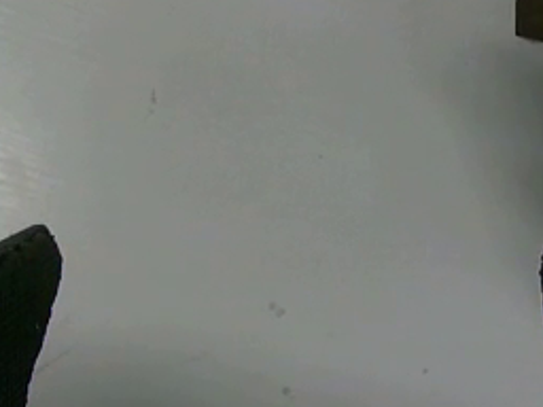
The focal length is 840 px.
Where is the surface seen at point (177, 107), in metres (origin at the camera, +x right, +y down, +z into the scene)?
(-0.046, -0.048, 0.410)

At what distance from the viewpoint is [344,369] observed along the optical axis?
1.425ft

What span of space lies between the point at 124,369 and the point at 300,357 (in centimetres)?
8.8

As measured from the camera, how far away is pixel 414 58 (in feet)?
1.508

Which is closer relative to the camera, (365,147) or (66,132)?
(66,132)

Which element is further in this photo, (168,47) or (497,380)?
(497,380)

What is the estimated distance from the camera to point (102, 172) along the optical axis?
396mm

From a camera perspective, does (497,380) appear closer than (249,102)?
No

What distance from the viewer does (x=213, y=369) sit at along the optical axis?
410 mm

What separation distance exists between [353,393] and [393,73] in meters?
0.172

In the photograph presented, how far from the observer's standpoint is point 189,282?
0.408 meters

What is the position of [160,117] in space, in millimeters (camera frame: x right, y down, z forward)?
(-53, -42, 407)

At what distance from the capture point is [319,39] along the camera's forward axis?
0.439m

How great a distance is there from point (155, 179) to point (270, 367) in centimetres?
10.9

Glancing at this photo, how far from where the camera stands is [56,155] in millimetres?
389

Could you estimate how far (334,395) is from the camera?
1.416ft

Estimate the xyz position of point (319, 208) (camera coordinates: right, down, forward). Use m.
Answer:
(0.025, 0.002, 0.434)

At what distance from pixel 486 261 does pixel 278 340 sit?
0.131 meters

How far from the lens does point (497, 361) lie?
0.467 m

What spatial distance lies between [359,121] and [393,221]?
5.7cm

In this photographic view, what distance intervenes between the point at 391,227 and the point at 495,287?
0.074 m

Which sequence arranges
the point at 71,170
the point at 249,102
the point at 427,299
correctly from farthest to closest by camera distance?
1. the point at 427,299
2. the point at 249,102
3. the point at 71,170

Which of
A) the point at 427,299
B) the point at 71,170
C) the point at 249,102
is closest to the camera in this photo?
the point at 71,170
